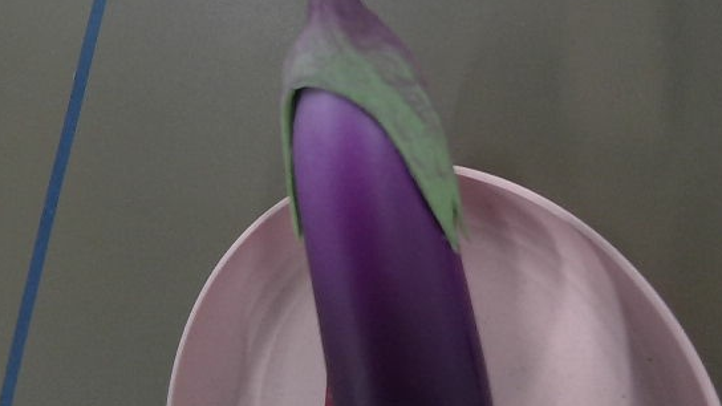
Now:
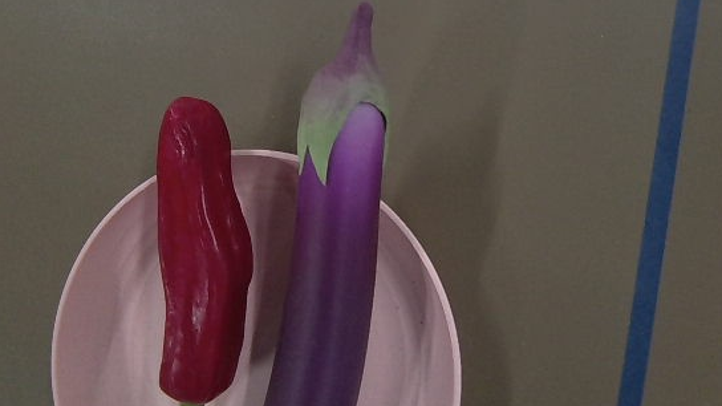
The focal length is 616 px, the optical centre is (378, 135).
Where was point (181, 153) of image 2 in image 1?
hidden
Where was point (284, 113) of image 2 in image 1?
[450, 116]
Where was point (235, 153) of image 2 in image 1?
hidden
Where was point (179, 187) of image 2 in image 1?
hidden
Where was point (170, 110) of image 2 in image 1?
hidden
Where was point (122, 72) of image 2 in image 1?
[257, 76]
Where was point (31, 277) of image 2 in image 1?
[155, 319]
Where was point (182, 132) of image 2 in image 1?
hidden
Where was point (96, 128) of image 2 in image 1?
[228, 142]
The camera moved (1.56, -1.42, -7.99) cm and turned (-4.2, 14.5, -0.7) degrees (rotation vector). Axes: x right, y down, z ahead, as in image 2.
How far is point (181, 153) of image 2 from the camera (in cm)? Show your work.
Same point in image 1: hidden, so can't triangulate
Estimated depth ≈ 27.3 cm
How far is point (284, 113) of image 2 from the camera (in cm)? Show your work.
Same point in image 1: (450, 116)
Lens distortion: small
With the camera's turn undone = (450, 116) rotated by (4.2, -14.5, 0.7) degrees = (294, 70)
Disparity in y = 70 − 113 = -43 px
Pixels from centre = 70 − 135 = -65 px
Depth = (focal length × move down − pixels from centre × move ahead) / disparity = (616 × (-1.42) − (-65) × (-7.99)) / (-43) = (-874.72 − 519.35) / (-43) = -1394.07 / (-43) = 32.4 cm
